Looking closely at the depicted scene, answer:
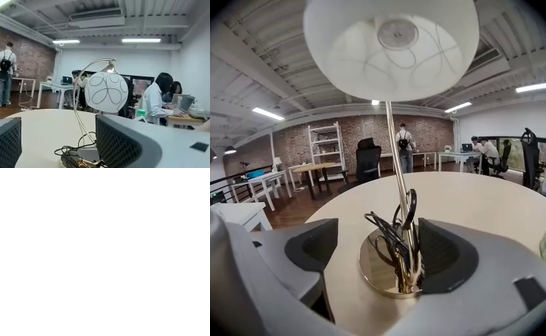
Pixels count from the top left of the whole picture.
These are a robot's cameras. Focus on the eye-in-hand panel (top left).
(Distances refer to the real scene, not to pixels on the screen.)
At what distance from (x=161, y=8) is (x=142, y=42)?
2041 mm

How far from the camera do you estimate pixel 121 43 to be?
5277 mm

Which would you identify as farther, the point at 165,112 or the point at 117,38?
the point at 117,38

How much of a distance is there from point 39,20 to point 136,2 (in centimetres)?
337.7

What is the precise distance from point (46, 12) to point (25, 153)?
13.478 ft

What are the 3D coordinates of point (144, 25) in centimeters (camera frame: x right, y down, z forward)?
(127.3, -170.1, 346.1)

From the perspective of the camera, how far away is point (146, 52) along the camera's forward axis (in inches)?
209.49

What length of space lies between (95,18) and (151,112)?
107.07 inches

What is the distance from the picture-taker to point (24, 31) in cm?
364.8

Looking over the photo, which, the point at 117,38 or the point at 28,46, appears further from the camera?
the point at 117,38

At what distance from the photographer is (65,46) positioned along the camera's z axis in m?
5.406

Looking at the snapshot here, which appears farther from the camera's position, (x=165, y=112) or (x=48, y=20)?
(x=48, y=20)

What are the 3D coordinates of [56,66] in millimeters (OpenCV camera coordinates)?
(-2591, -899, 6051)

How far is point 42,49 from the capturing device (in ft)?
16.810

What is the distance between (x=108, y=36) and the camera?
5.292m

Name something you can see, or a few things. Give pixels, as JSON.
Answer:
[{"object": "lamp", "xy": [107, 92]}]

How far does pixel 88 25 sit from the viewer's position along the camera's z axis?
3.533m

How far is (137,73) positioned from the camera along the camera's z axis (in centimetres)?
556.6
